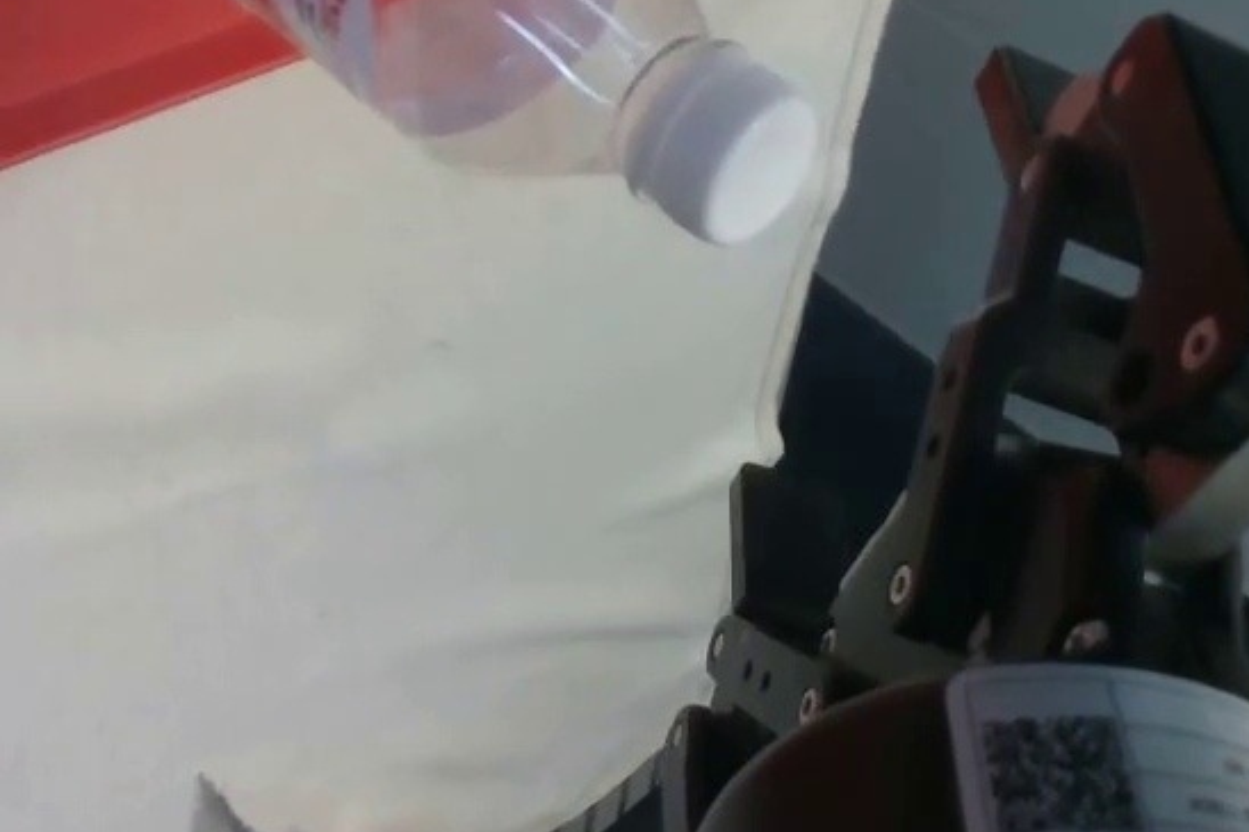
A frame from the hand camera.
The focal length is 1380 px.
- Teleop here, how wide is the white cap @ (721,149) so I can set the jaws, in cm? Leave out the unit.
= 3.2
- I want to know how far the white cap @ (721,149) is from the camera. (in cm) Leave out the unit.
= 23.9
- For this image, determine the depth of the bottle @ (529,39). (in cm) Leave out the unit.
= 24.9
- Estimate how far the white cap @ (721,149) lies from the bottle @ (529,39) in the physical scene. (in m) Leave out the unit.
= 0.042
